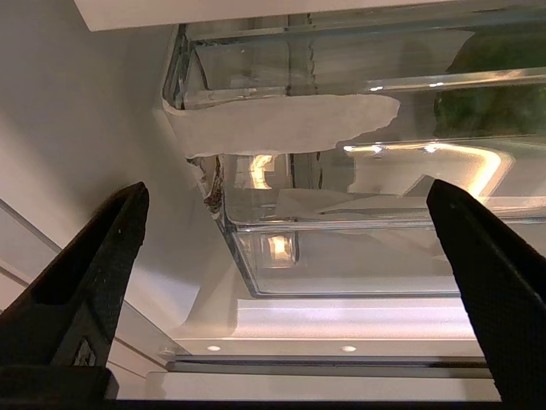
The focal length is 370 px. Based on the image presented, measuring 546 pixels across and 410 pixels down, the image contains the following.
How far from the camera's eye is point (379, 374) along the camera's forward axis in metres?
0.240

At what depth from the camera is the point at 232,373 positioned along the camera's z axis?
0.241m

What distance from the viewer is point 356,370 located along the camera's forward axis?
0.241m

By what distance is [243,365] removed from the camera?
24.3 cm

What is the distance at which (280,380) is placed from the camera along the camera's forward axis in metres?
0.238

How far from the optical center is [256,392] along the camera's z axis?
0.235 metres

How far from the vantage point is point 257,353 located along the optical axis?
0.238 m
